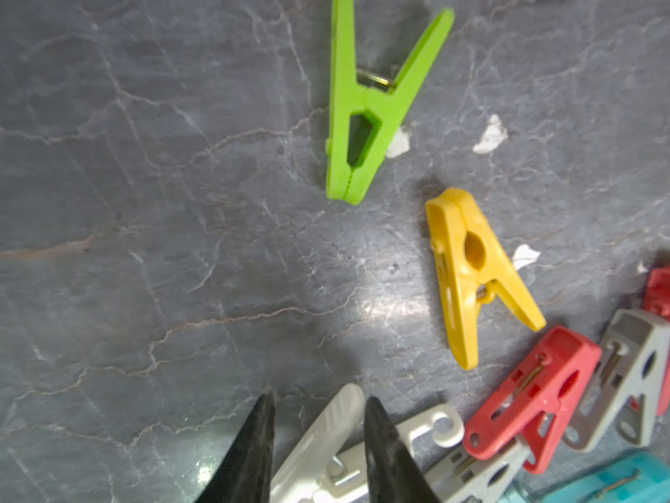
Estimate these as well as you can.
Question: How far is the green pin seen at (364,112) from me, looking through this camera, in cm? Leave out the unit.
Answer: 7.2

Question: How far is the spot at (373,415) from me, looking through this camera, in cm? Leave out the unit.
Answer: 8.2

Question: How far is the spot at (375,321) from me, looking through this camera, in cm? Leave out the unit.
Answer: 9.7

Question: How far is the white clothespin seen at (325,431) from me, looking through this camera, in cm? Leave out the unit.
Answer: 9.9

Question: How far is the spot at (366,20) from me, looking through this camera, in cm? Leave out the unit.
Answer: 7.3

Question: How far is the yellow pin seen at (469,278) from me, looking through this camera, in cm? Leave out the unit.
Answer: 8.5

